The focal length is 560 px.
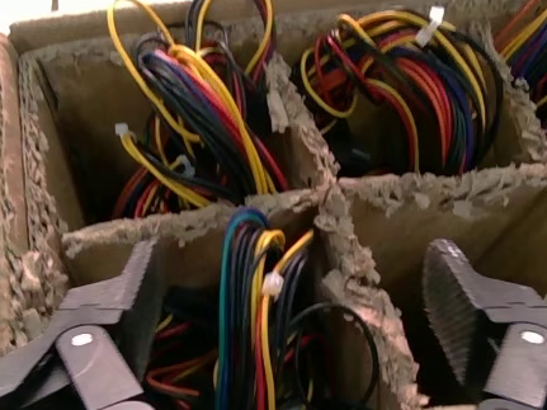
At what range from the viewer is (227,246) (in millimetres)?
173

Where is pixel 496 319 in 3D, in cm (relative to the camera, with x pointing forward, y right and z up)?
(11.5, 4.6, -2.4)

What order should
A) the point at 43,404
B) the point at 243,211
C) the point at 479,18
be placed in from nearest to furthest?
1. the point at 43,404
2. the point at 243,211
3. the point at 479,18

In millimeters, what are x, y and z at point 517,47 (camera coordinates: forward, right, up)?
(243, 103, 67)

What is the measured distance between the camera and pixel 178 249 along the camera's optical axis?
0.617 feet

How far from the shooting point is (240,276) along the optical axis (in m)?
0.169

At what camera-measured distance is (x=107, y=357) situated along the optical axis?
0.100m

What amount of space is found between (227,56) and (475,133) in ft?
0.316

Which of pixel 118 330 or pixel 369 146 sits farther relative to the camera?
pixel 369 146

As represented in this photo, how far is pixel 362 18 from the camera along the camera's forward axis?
211 mm

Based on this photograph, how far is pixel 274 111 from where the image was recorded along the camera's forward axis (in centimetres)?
20.6

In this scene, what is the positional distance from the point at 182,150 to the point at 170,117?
3.0 centimetres

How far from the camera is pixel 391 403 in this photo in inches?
6.30

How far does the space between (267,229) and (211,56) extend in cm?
6.9

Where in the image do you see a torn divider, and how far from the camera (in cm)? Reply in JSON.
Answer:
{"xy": [368, 325], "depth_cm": 17.0}

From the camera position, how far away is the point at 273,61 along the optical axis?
21.6 centimetres

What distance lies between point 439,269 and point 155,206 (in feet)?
0.381

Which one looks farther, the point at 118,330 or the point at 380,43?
the point at 380,43
